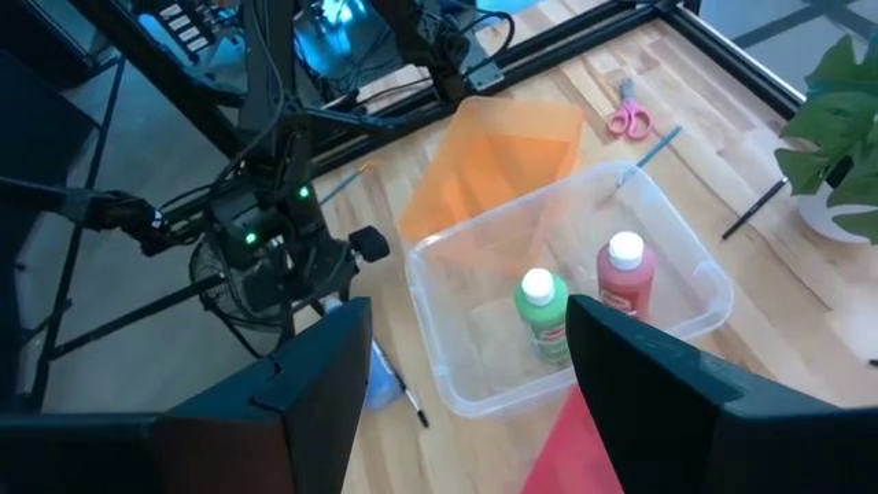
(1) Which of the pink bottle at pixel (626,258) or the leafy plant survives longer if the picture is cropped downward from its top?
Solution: the pink bottle
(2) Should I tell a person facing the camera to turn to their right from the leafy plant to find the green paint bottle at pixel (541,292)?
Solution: yes
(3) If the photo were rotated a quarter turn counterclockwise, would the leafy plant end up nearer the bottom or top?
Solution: top
